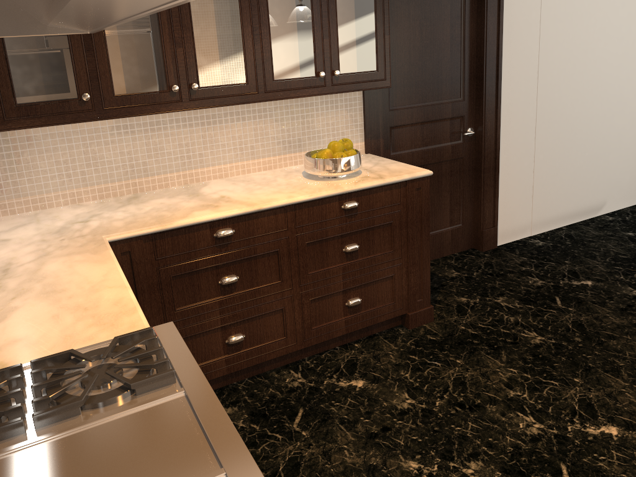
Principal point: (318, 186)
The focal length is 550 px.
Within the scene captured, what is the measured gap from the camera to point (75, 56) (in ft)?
7.65

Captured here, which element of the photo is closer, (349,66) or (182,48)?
(182,48)

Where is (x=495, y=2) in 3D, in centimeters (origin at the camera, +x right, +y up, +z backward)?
(121, 125, -374)

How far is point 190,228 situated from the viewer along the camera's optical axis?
241 centimetres

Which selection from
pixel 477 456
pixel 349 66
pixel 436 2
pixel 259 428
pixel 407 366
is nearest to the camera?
pixel 477 456

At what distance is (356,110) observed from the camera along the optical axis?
3.40m

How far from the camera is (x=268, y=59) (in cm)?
274

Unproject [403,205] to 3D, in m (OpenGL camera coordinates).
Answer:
(0.46, -0.10, -2.95)

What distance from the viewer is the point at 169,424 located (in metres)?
1.09

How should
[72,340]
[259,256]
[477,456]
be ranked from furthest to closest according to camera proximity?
[259,256] > [477,456] > [72,340]

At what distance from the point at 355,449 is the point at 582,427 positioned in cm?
96

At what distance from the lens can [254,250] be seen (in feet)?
8.47

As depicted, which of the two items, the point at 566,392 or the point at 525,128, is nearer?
the point at 566,392

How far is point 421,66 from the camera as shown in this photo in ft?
12.1

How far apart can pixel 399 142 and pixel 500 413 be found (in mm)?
1863

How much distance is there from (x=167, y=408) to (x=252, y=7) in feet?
6.61

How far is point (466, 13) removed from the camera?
375 cm

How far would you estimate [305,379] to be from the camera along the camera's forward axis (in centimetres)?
273

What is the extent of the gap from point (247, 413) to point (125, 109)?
4.89 feet

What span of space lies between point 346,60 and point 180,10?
0.92 m

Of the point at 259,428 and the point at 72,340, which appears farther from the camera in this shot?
the point at 259,428

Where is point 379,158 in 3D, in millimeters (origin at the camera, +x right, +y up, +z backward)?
(376, 174, -3339)

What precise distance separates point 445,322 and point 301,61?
1693 millimetres
